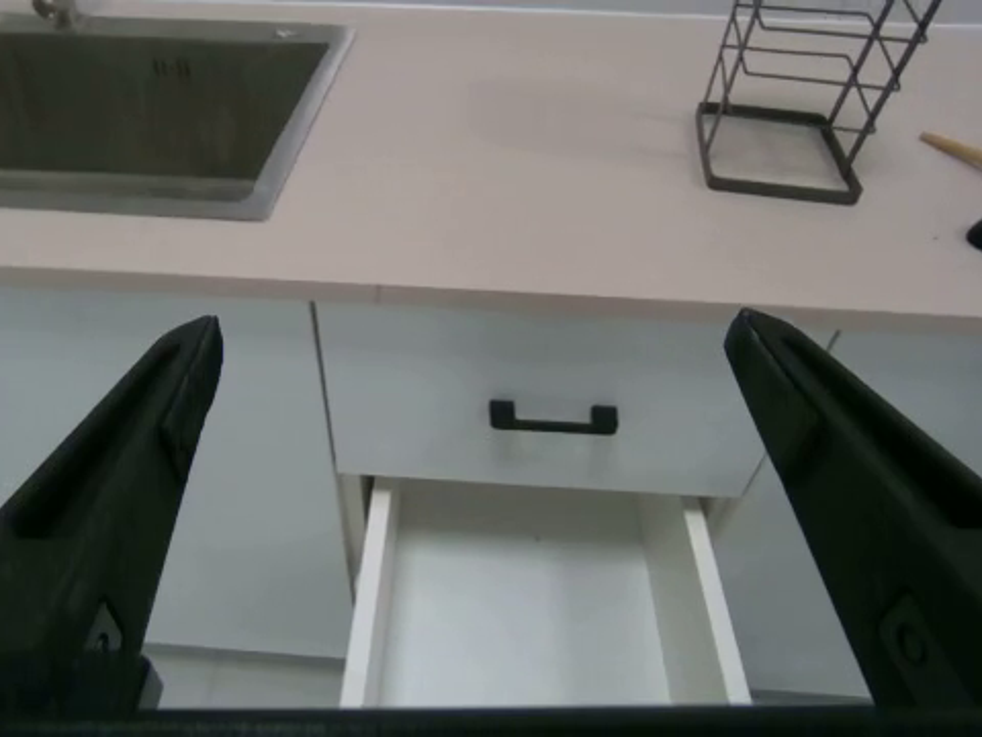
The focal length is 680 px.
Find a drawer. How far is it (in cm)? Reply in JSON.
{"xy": [541, 596], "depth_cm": 73.2}
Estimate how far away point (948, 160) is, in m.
0.605
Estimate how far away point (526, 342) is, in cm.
49.6
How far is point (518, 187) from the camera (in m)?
0.548
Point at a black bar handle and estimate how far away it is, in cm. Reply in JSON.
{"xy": [604, 416], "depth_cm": 54.1}
